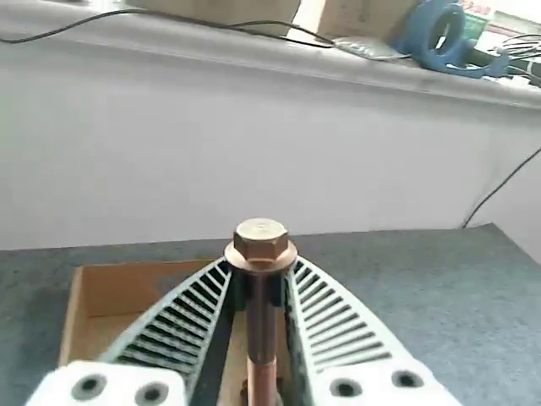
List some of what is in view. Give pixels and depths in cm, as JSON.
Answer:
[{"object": "pale wall", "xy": [254, 144], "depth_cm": 45.2}, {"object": "copper bolt", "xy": [261, 300], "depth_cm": 11.3}]

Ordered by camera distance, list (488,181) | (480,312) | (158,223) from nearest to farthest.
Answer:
(158,223) → (480,312) → (488,181)

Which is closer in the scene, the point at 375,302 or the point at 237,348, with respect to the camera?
the point at 237,348

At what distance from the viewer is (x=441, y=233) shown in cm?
70.8

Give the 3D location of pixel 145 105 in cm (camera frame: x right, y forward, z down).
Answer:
(-11.5, 37.5, -9.0)

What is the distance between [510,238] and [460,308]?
1.072 feet

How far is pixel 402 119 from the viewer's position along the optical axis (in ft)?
1.708

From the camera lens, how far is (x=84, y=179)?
0.395m

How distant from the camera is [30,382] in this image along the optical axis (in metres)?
0.302

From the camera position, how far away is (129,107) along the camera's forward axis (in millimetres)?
370

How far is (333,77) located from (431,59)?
0.428 feet

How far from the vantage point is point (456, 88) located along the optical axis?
48.2 cm

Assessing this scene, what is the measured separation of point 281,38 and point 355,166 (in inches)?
8.77

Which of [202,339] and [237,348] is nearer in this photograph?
[202,339]

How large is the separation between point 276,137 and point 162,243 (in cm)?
19.4

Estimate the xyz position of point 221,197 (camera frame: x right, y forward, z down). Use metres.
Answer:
(-0.053, 0.477, -0.001)

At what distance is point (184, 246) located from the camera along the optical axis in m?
0.485

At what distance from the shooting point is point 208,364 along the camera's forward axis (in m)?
0.087
